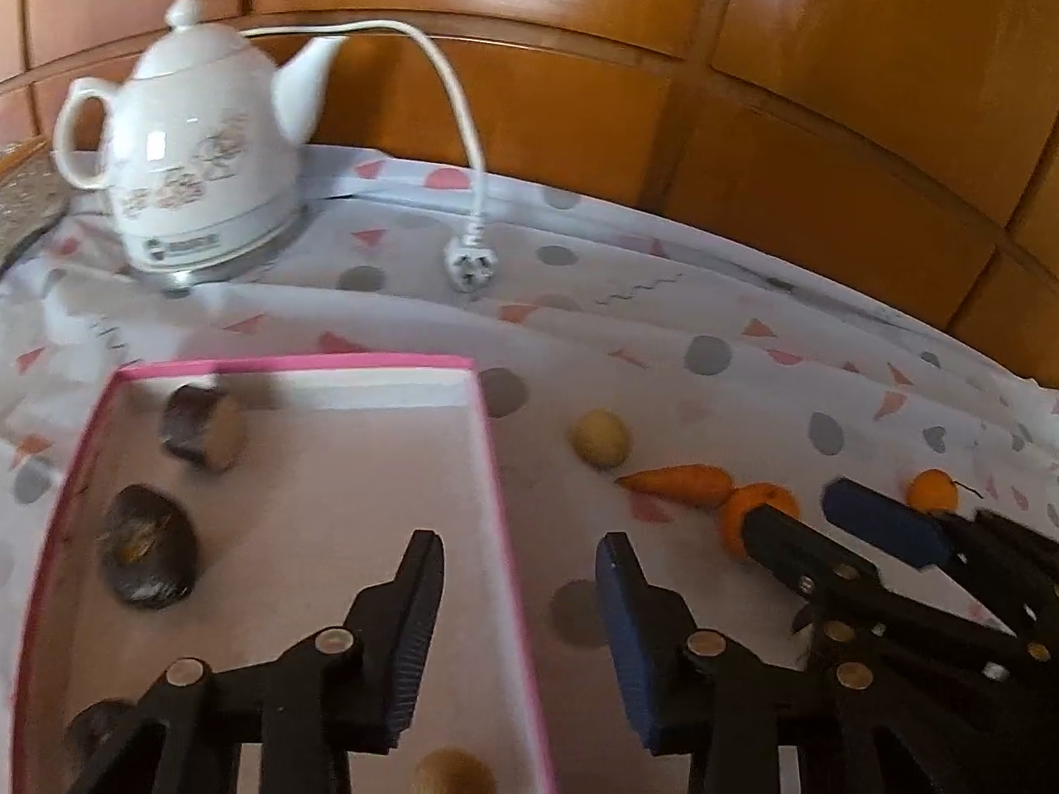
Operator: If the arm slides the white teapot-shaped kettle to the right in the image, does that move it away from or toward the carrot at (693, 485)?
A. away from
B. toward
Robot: B
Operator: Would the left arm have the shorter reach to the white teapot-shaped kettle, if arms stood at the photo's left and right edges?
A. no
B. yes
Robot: B
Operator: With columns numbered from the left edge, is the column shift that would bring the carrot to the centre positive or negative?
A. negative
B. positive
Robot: A
